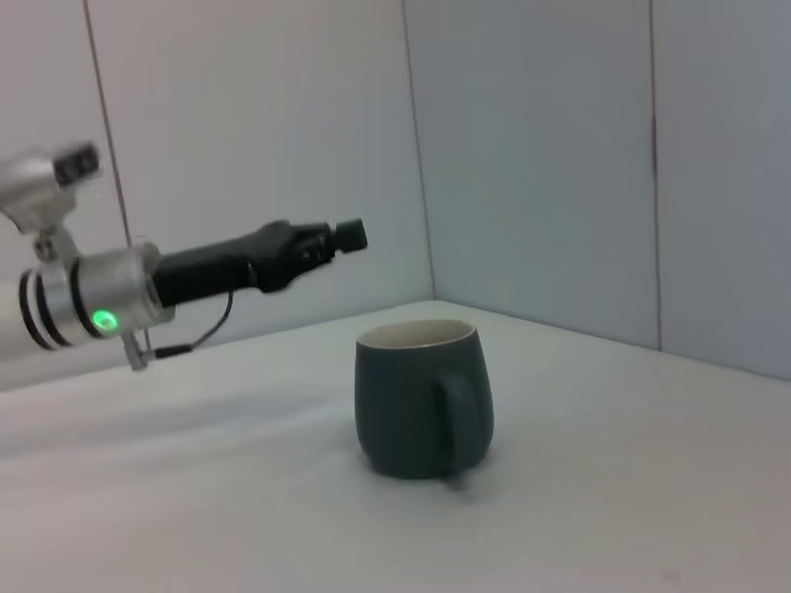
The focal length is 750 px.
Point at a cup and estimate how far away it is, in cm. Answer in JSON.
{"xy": [424, 414], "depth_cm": 47.5}
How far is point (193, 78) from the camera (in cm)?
85.6
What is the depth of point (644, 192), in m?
0.680
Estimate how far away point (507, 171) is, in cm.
84.5
